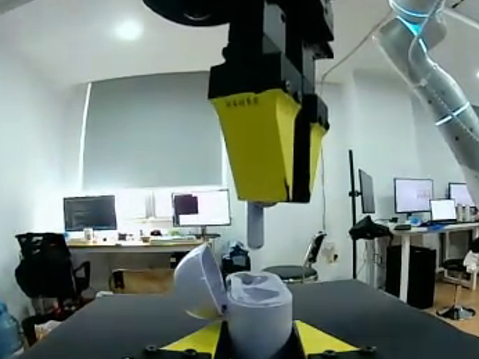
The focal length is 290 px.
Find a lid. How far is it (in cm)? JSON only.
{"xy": [200, 290], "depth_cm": 10.4}
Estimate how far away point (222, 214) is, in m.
2.54
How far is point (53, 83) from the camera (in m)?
2.31
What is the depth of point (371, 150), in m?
2.96
